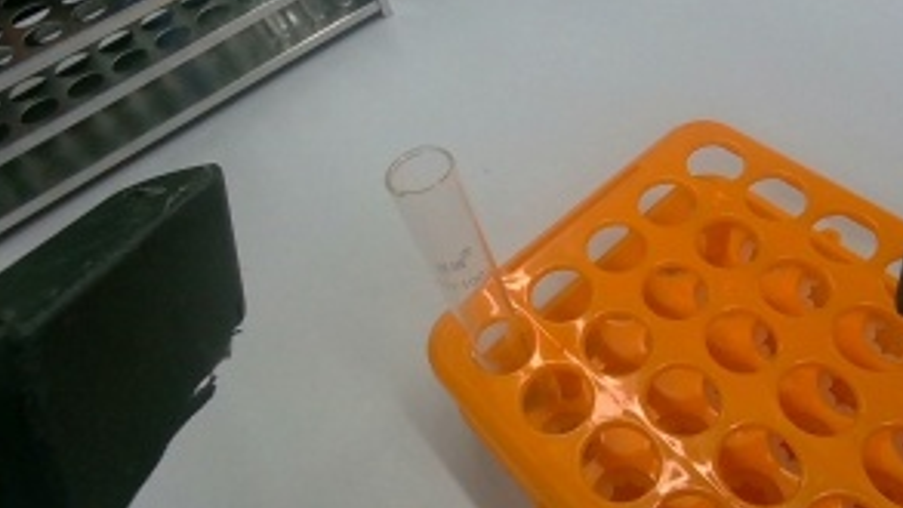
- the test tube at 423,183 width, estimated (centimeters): 1.3
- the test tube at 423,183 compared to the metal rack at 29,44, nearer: test tube
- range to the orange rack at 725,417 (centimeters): 16.0
